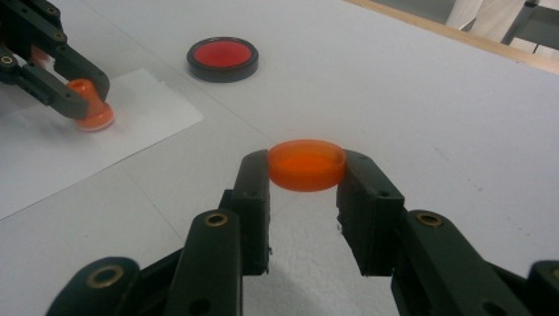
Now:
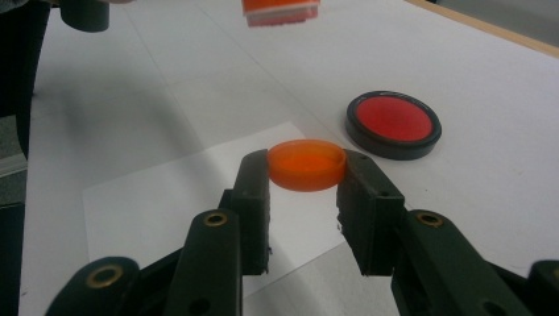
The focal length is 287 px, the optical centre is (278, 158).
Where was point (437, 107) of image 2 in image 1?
[266, 46]
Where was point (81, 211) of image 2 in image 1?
out of view
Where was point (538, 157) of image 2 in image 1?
[328, 70]
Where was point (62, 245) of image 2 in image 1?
out of view
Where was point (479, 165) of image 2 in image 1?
[285, 79]
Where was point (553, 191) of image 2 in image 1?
[330, 88]
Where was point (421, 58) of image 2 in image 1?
[263, 14]
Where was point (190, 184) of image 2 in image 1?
[49, 118]
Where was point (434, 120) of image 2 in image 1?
[253, 52]
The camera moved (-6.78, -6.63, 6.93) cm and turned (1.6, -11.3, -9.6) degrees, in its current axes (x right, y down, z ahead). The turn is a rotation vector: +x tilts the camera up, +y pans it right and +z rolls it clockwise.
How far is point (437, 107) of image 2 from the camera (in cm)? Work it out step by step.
Match in image 1: (266, 46)
Lens distortion: small
Corrected for the turn = (266, 46) rotated by (-1.6, 11.3, 9.6) degrees = (341, 58)
Shift in x = 341 - 437 = -96 px
Pixels from centre = 341 - 278 = 63 px
Depth = (focal length * move right - pixels from centre * move ahead) / shift = (287 * (-6.78) - 63 * 6.93) / (-96) = (-1945.86 - 436.59) / (-96) = -2382.45 / (-96) = 24.8 cm
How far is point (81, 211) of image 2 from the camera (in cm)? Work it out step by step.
Match in image 1: out of view, so can't triangulate
Depth ~ 16.6 cm
